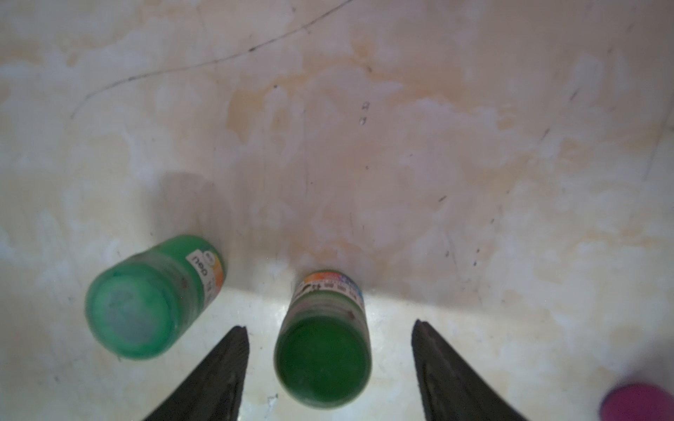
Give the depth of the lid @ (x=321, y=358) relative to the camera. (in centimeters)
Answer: Somewhere near 8 cm.
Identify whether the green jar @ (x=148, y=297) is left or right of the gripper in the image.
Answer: left
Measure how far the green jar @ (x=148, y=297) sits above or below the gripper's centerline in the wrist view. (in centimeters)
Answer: Moving 3 cm up aligns it.
